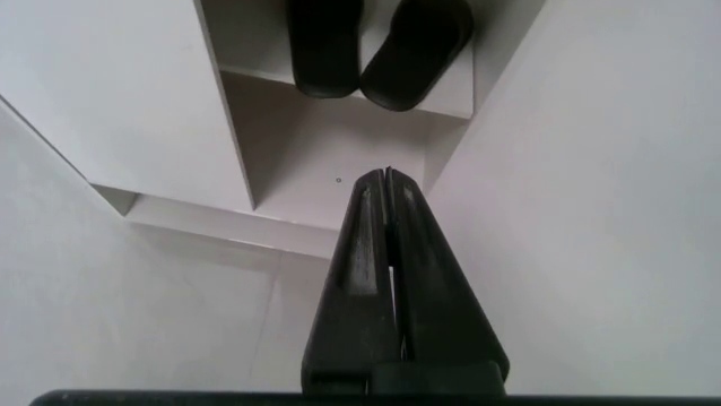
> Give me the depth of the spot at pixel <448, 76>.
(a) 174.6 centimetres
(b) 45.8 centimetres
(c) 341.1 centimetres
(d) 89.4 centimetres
(b) 45.8 centimetres
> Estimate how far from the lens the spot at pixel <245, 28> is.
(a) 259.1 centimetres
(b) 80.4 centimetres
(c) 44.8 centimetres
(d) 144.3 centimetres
(c) 44.8 centimetres
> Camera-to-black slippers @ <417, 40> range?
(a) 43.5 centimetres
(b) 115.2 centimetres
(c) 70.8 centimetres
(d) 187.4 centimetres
(a) 43.5 centimetres
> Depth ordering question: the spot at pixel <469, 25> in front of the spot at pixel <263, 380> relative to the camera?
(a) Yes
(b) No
(a) Yes
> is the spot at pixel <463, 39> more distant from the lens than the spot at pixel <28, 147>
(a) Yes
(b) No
(b) No
